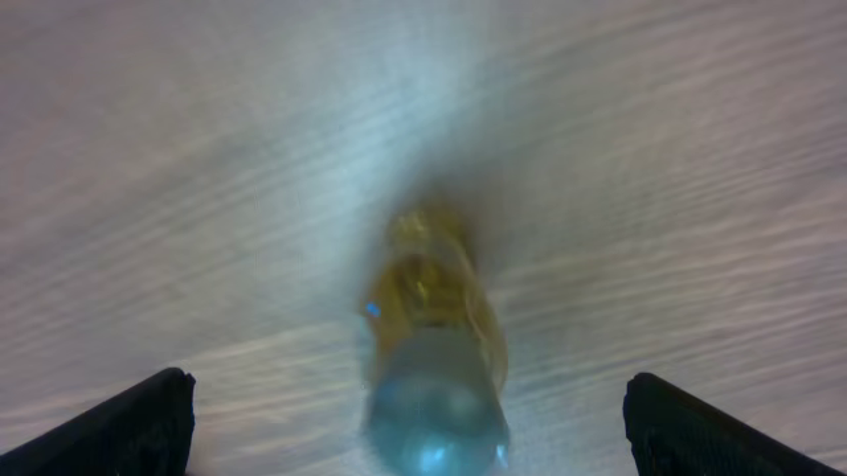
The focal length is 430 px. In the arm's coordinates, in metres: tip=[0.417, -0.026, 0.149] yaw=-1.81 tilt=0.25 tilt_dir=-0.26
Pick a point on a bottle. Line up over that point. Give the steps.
Bottle: at (437, 430)
Going straight down, the gripper lands at: (418, 393)
Gap right in the picture ≈ 0.003 m
Gap up in the picture ≈ 0.000 m
Picture right, in the arm's axes = (cos(yaw), sin(yaw)) = (cos(-1.81), sin(-1.81)) = (-0.237, -0.972)
Picture up, in the arm's axes = (-sin(yaw), cos(yaw)) = (0.972, -0.237)
Move = gap right × picture right + gap up × picture up = 0.003 × (-0.237, -0.972) + 0.000 × (0.972, -0.237) = (-0.001, -0.003) m
Goal = tip + move = (0.417, -0.026) + (-0.001, -0.003) = (0.416, -0.029) m
Distance to move = √((-0.001)² + (-0.003)²) = 0.003 m
Lined up already (within 0.02 m)? 0.003 < 0.02, so yes
